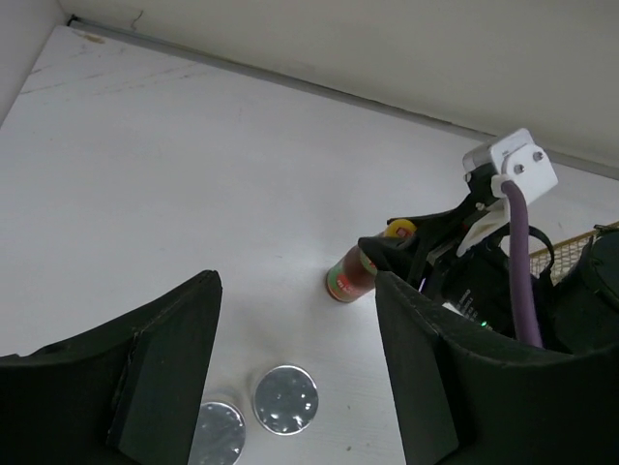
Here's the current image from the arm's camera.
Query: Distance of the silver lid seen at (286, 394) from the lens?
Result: About 12.7 inches
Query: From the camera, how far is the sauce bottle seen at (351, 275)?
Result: About 16.3 inches
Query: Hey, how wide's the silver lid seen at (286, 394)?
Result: About 2.2 inches
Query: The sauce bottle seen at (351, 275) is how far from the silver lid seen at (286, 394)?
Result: About 5.7 inches
